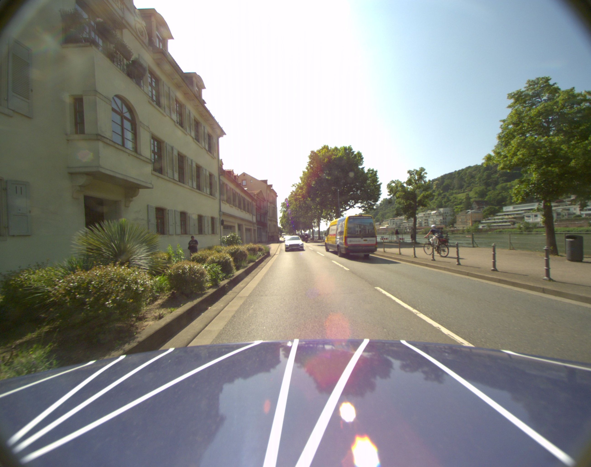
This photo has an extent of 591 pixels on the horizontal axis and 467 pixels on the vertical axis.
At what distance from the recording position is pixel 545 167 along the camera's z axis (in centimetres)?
831

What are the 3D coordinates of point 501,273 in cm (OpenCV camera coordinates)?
(693, 128, 701)

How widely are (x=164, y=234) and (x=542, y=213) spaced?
19097mm

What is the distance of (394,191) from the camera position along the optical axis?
2199 cm

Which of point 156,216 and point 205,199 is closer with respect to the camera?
point 156,216

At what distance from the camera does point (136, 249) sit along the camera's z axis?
3.85 m

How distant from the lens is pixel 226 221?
806 inches

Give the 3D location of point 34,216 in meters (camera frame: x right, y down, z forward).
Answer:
(-7.43, -0.55, 5.89)

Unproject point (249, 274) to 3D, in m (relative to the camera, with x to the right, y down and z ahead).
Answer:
(-1.92, 1.58, 8.53)

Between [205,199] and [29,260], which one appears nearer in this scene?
[29,260]

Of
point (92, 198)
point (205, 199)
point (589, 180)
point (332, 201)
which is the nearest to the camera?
point (92, 198)

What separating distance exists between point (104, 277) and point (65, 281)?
35.3 inches

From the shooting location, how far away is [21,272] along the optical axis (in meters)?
5.58

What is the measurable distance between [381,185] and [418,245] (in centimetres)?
1436

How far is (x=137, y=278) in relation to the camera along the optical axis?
12.5 feet

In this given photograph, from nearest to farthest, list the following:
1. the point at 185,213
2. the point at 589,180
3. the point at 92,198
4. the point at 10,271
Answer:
the point at 10,271 → the point at 92,198 → the point at 589,180 → the point at 185,213

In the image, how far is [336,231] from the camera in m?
14.2

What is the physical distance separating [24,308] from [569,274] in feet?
42.9

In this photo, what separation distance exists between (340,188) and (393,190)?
23.7 ft

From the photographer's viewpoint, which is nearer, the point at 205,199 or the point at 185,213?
the point at 185,213

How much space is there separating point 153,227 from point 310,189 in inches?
962

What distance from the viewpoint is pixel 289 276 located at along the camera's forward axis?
27.2 feet

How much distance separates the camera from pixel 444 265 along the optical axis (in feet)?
29.7
